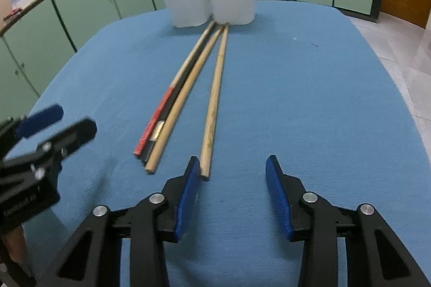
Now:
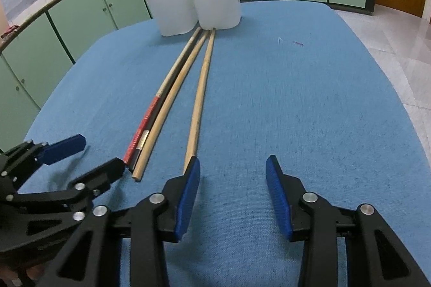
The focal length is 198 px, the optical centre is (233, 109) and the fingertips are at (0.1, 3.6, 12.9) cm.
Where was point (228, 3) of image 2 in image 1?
out of view
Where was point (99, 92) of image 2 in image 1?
[105, 80]
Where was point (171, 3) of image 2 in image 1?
out of view
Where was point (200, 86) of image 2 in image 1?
[215, 79]
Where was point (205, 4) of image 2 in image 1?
out of view
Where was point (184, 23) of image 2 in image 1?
[198, 16]
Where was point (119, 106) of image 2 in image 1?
[128, 95]
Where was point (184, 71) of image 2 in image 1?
[199, 63]
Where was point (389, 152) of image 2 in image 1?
[394, 155]
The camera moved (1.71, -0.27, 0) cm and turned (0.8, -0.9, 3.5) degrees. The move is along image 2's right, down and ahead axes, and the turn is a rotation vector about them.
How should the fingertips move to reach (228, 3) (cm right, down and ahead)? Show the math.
Match in image 1: out of view, so can't triangulate
Estimated depth ≈ 24.5 cm
Right of the camera ≈ -0.6 cm
Down from the camera ≈ -14.7 cm
From the fingertips = (right, down, depth) − fingertips = (-0.6, -14.7, 24.5) − (0.1, 3.6, 12.9) = (-0.7, -18.3, 11.6) cm
Between the fingers? no
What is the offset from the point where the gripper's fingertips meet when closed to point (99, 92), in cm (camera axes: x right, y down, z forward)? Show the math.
Match in image 1: (105, 80)
Lens distortion: too large to triangulate
Estimated depth ≈ 23.1 cm
Right of the camera ≈ -19.0 cm
Down from the camera ≈ -2.4 cm
From the fingertips = (right, down, depth) − fingertips = (-19.0, -2.4, 23.1) − (0.1, 3.6, 12.9) = (-19.1, -6.0, 10.2) cm
Between the fingers? no
